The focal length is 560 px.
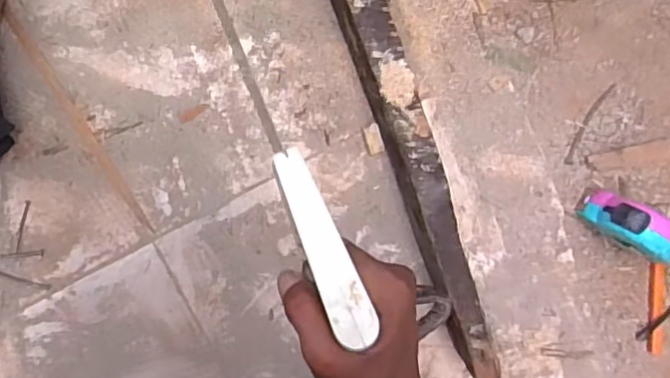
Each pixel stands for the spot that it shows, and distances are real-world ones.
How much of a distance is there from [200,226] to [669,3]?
54.0 centimetres

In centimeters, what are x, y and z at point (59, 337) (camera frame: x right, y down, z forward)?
(-27.4, 14.6, 54.4)

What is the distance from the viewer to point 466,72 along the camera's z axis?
22.92 inches

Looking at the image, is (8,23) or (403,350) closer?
(403,350)

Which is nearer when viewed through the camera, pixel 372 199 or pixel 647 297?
pixel 372 199

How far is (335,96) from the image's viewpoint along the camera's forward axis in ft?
1.840

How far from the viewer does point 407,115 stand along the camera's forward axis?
0.514 metres

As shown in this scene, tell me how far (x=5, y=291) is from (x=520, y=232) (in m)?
0.525

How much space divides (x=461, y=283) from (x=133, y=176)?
12.85 inches

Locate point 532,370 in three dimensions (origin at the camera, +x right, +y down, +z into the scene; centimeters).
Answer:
(20.4, 18.9, 66.1)

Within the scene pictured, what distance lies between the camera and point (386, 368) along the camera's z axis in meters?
0.367

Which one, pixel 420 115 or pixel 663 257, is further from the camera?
pixel 663 257

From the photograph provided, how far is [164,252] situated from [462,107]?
0.334 m

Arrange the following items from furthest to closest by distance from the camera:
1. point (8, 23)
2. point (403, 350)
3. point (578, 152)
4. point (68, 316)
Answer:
1. point (578, 152)
2. point (68, 316)
3. point (8, 23)
4. point (403, 350)

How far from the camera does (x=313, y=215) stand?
35.4 cm

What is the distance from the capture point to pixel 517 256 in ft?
2.074

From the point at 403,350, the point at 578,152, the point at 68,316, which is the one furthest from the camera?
the point at 578,152

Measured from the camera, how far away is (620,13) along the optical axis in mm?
621

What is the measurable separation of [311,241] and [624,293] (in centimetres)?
45.7

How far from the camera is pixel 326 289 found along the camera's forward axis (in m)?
0.352

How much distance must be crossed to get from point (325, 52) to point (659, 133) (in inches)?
14.67

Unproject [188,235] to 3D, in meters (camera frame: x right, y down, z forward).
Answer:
(-0.148, 0.046, 0.557)

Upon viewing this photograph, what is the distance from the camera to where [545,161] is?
626 mm
